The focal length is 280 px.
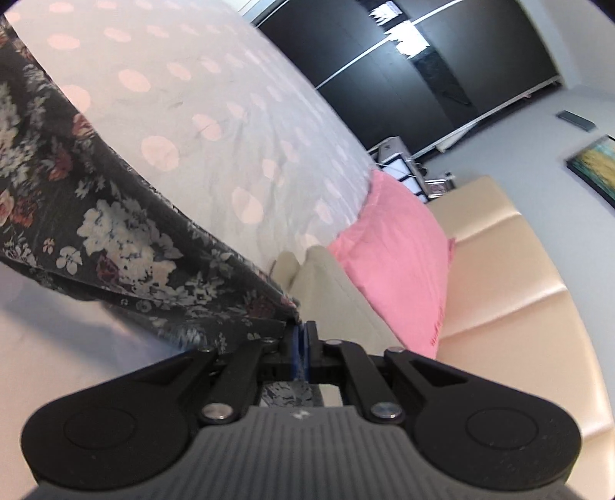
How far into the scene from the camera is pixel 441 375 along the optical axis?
7.3cm

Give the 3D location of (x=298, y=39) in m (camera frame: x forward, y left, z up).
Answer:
(1.457, 0.031, 1.424)

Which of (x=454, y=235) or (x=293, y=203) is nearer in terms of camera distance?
(x=293, y=203)

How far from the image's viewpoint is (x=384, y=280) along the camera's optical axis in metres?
0.602

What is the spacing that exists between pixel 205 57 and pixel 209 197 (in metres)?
0.456

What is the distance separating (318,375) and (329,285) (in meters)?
0.341

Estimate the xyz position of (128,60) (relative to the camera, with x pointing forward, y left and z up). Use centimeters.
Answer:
(36.5, 32.4, 37.3)

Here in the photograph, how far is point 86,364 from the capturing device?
19.9cm

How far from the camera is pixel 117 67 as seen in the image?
34.3 centimetres

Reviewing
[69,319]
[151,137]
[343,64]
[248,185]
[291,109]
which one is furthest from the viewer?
[343,64]

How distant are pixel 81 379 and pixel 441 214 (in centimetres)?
134.1

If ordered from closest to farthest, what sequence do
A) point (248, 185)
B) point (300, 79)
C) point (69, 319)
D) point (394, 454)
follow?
point (394, 454) < point (69, 319) < point (248, 185) < point (300, 79)

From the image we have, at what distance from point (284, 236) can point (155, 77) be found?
0.401 metres

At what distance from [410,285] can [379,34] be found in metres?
1.632

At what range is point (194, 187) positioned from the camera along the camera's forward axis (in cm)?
40.0

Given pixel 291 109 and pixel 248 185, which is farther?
pixel 291 109

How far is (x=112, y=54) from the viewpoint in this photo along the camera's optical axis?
33.7 centimetres

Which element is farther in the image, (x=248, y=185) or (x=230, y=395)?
(x=248, y=185)

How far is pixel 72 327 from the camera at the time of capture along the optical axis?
20.2cm

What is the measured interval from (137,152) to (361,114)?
67.26 inches

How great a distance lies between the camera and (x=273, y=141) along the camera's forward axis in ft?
2.098

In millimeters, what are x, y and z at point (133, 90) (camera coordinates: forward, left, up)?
(360, 282, 286)

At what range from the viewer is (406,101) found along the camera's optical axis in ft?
5.212
